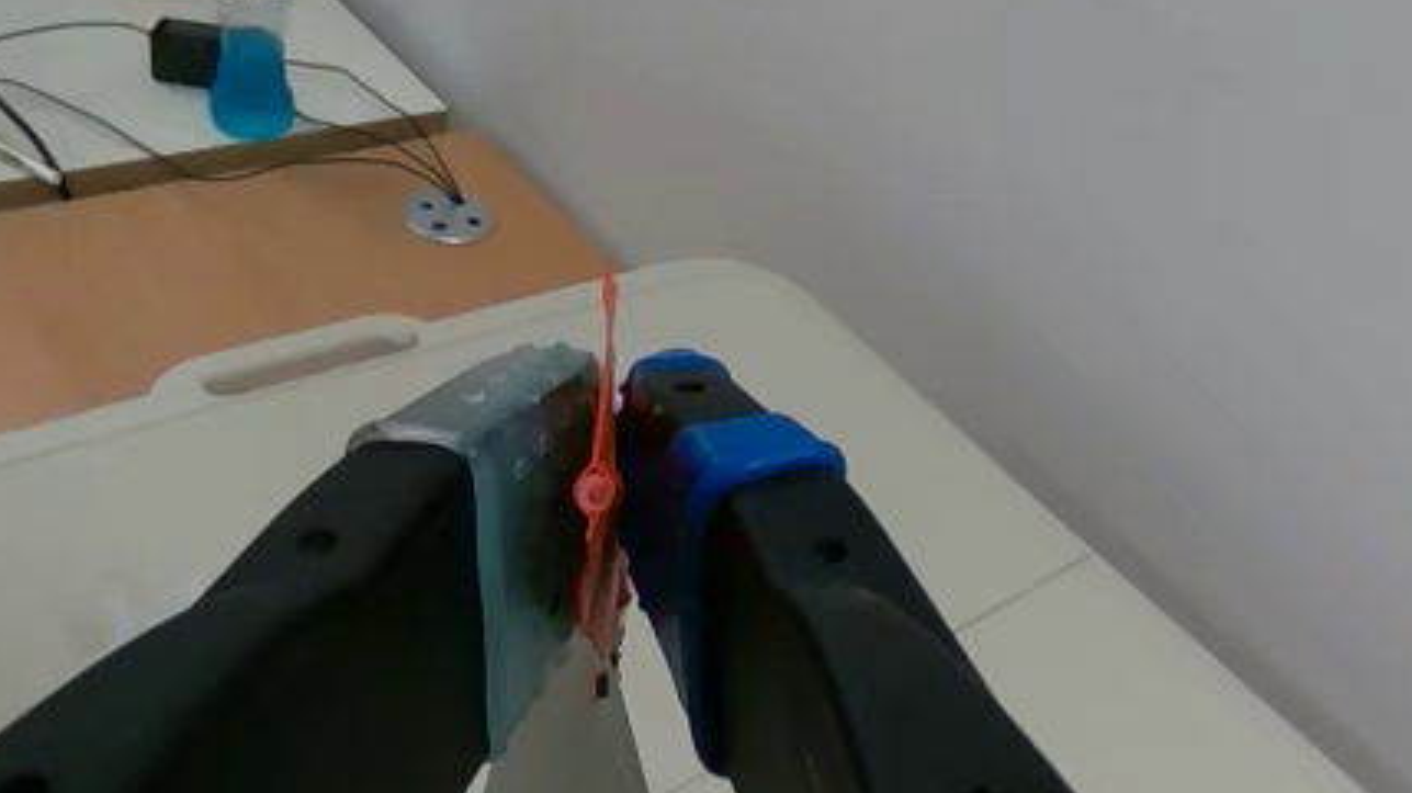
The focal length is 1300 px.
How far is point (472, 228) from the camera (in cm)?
107.5
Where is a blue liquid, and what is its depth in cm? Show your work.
Pixel: (251, 100)
Opposite edges: (253, 31), (253, 139)
Size in the image = 139 - 31 = 108 px
Physical size ~ 8.9 cm
Distance from the camera = focal length * physical size / size in the image = 1300 * 8.9 / 108 = 107.1 cm
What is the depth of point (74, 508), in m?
0.507
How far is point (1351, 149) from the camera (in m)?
0.610
